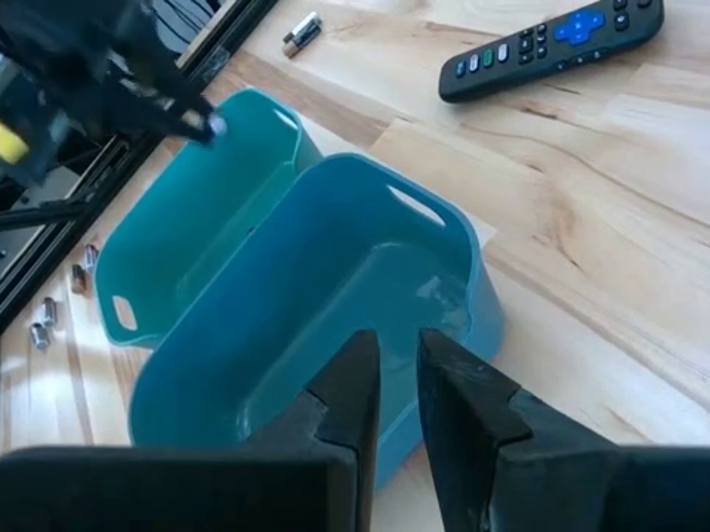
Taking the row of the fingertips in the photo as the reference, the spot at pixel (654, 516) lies below it.
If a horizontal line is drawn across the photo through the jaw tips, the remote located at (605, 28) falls above it.
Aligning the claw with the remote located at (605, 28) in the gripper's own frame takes 14.3 cm right and 9.2 cm up.
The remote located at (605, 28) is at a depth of 28.6 cm.
